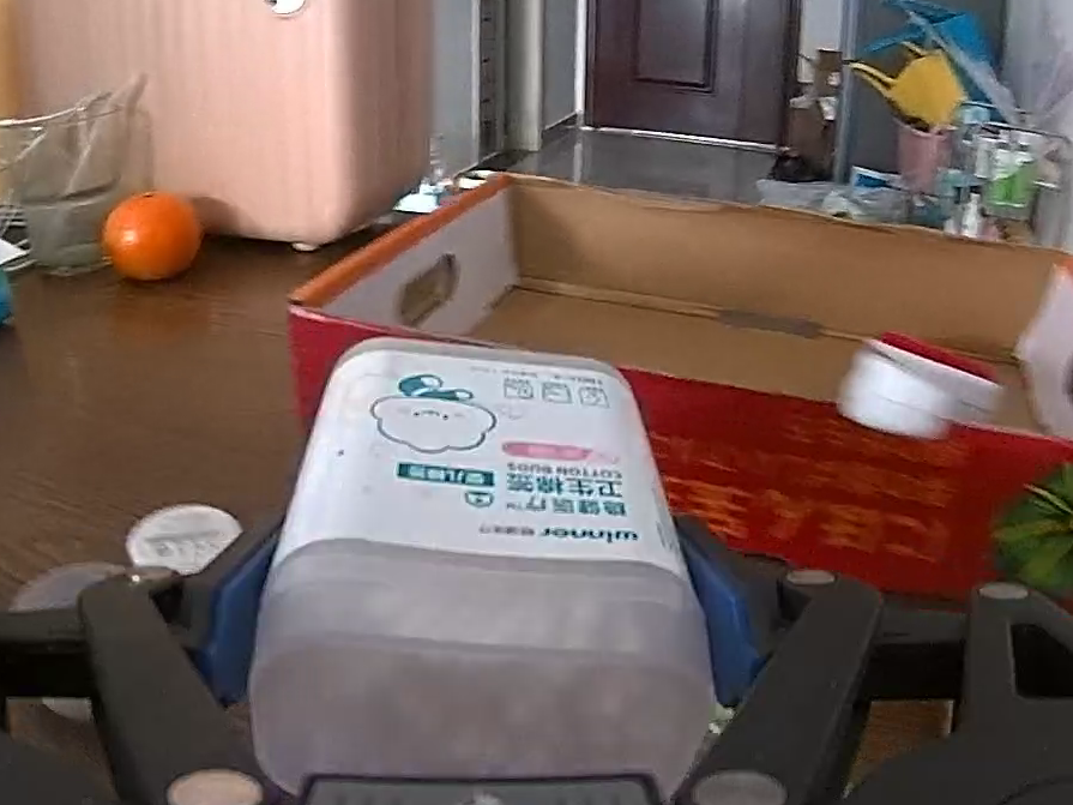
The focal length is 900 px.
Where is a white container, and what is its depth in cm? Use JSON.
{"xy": [481, 601], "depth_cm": 10.0}
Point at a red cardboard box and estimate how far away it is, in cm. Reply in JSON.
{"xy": [734, 319], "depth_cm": 49.1}
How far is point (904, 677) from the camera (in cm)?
8.3
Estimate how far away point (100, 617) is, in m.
0.082
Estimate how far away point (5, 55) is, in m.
0.639
